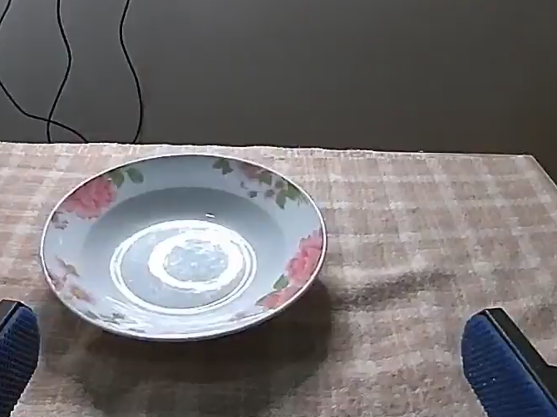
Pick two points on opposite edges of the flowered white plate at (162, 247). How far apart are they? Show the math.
Actual size ~ 17.4 cm
Opposite edges: (41, 247), (325, 247)
Size in the image = 325 - 41 = 284 px
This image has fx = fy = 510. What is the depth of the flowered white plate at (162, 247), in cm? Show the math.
Depth = focal length * actual size / size in the image = 510 * 17.4 / 284 = 31.2 cm
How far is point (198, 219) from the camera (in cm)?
36.6
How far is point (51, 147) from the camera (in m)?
0.466
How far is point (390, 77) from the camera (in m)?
0.734
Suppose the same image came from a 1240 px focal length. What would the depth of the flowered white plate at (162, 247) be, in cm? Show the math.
Depth = focal length * actual size / size in the image = 1240 * 17.4 / 284 = 76.0 cm
